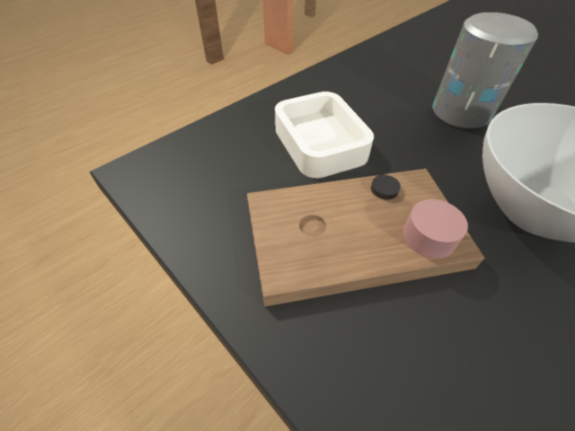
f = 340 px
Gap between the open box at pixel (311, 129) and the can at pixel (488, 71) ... 11.8 centimetres
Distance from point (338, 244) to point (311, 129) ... 17.5 centimetres
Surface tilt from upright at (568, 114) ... 10°
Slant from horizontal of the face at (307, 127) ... 0°
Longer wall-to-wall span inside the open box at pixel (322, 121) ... 9.3 centimetres
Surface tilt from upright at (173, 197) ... 90°
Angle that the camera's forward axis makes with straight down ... 39°
